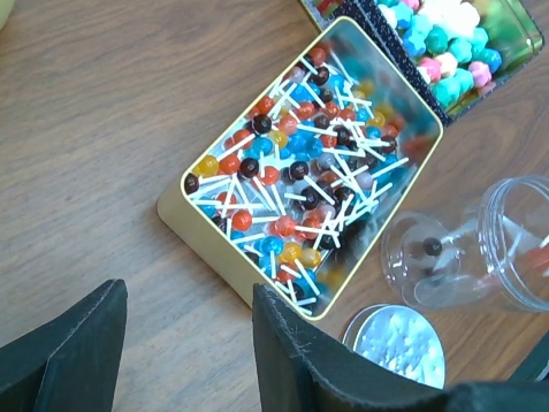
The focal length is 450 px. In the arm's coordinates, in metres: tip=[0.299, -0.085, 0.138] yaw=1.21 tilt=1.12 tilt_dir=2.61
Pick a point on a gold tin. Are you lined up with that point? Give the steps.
Gold tin: at (178, 213)
Spot straight below the gripper: (124, 309)
Gap right in the picture ≈ 0.024 m
Gap up in the picture ≈ 0.054 m
Picture right, in the arm's axes = (cos(yaw), sin(yaw)) = (cos(1.21), sin(1.21)) = (0.353, 0.936)
Picture up, in the arm's axes = (-sin(yaw), cos(yaw)) = (-0.936, 0.353)
Move = gap right × picture right + gap up × picture up = 0.024 × (0.353, 0.936) + 0.054 × (-0.936, 0.353) = (-0.042, 0.042) m
New position = tip + move = (0.299, -0.085) + (-0.042, 0.042) = (0.257, -0.043) m
Length of the move = √((-0.042)² + 0.042²) = 0.059 m
Lined up (within 0.02 m)? 0.059 ≥ 0.02, so no
